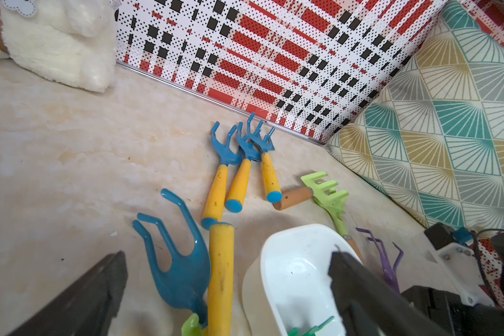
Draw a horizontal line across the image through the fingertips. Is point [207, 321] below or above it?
Below
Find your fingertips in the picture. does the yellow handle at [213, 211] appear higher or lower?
Higher
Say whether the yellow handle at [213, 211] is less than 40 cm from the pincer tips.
Yes
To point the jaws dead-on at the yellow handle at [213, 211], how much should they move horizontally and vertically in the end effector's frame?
Left 1.7 cm and down 11.8 cm
